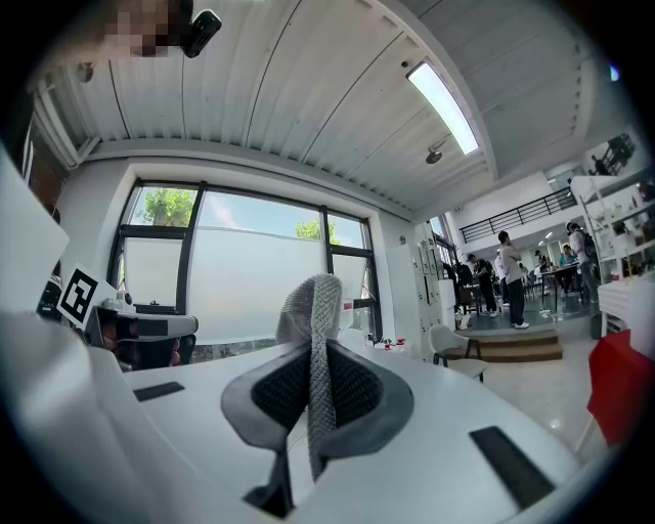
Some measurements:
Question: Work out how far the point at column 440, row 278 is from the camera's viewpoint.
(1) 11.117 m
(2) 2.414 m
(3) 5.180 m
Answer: 2

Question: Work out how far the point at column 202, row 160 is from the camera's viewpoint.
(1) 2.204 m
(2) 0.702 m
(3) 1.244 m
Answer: 3

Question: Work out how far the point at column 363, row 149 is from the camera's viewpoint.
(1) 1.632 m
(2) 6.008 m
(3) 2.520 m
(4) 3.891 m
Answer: 1

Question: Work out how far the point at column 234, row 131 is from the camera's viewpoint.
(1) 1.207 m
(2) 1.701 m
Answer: 1

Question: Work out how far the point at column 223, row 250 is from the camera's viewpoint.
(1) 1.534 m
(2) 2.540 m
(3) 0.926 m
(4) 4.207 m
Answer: 1

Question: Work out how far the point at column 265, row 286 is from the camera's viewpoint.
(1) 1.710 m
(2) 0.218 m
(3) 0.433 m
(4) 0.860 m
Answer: 1

